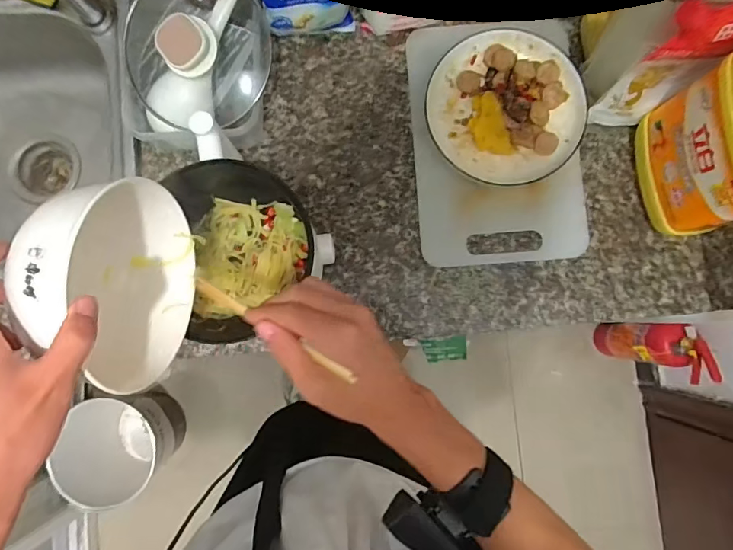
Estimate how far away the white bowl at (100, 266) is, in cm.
34.7
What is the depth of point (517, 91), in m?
0.539
